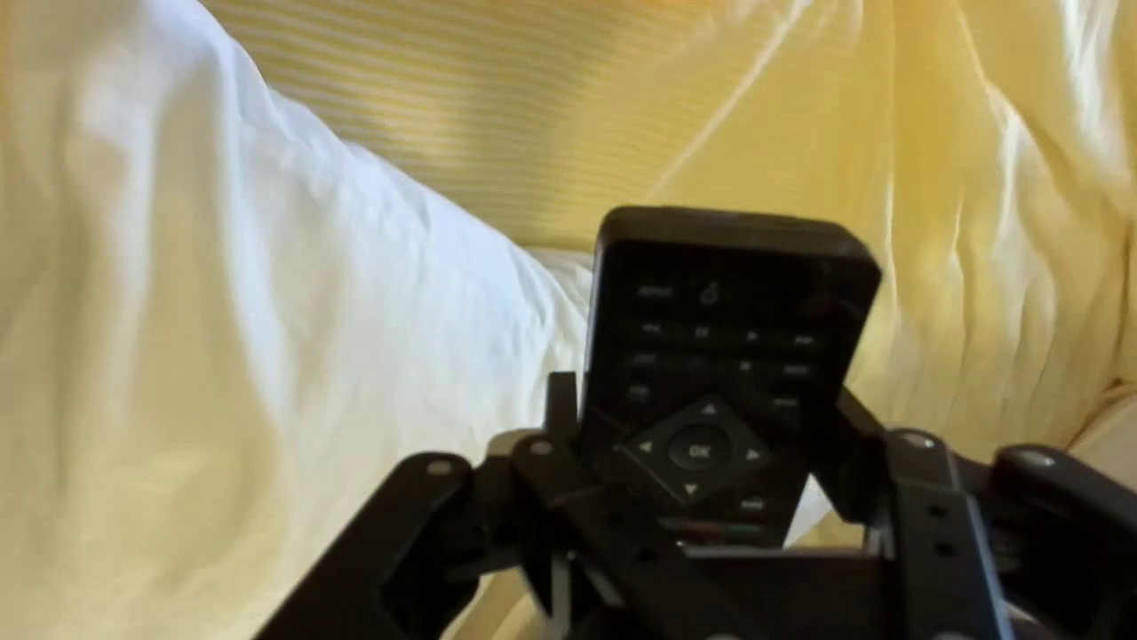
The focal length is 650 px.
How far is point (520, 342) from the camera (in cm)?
35.1
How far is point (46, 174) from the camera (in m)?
0.218
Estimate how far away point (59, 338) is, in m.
0.236
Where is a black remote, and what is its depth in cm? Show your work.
Pixel: (732, 292)
Edge pixels: (587, 364), (839, 389)
Size in the image = sqrt((839 - 587)^2 + (389 - 364)^2) = 253 px
Physical size ≈ 5.3 cm
Depth = focal length * physical size / size in the image = 650 * 5.3 / 253 = 13.6 cm
